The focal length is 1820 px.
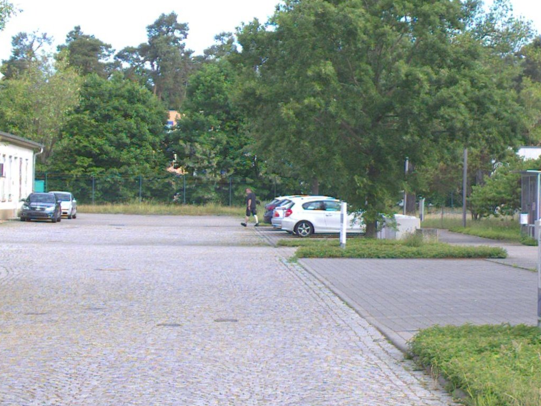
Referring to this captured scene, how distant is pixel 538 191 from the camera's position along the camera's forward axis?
5995cm

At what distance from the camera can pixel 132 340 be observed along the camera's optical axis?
19.7 metres

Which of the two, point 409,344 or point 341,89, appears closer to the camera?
point 409,344

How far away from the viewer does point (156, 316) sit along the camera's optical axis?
2331 centimetres

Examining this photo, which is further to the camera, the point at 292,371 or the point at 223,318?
the point at 223,318

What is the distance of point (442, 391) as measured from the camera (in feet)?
51.7

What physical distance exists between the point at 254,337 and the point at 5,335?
2802 millimetres

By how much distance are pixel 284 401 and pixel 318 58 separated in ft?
133

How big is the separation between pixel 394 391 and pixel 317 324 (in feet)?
23.2

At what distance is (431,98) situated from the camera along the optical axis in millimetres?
52916

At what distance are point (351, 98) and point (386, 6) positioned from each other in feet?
12.0

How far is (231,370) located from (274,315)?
709 centimetres

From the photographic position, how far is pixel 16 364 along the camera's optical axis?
16848 millimetres

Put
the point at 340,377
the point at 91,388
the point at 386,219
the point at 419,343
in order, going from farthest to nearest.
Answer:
the point at 386,219 → the point at 419,343 → the point at 340,377 → the point at 91,388

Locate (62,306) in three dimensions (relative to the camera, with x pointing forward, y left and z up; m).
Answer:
(25.07, 2.86, -1.42)

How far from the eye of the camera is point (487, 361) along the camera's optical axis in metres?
16.1

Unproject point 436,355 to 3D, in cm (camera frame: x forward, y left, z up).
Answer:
(1780, -162, -148)

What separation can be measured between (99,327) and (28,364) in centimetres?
463

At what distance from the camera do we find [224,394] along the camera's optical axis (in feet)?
48.4

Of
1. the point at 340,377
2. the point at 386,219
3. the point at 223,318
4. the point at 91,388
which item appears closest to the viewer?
the point at 91,388

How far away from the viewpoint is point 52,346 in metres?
18.8

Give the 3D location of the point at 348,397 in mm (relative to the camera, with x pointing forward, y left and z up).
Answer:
(14813, -633, -1569)

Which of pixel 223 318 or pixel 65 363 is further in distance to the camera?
pixel 223 318
